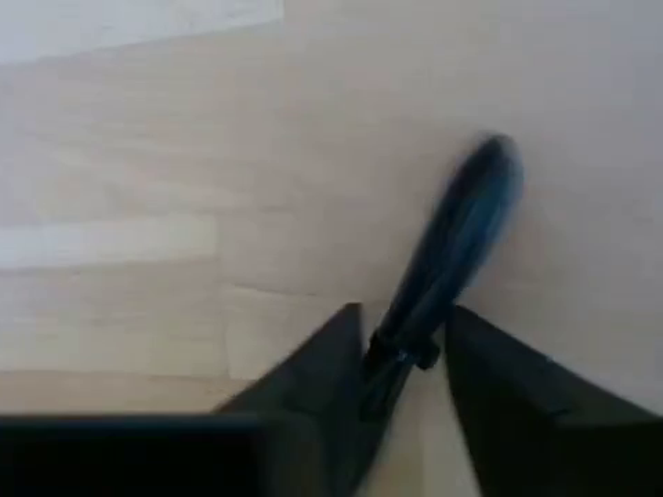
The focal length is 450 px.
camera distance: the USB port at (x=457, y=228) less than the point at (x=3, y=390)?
yes
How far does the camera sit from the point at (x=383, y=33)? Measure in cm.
10 cm
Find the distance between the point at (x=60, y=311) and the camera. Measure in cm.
14 cm
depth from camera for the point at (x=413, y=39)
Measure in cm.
10 cm
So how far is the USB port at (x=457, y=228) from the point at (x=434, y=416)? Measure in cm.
5 cm
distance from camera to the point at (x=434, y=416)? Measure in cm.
11 cm
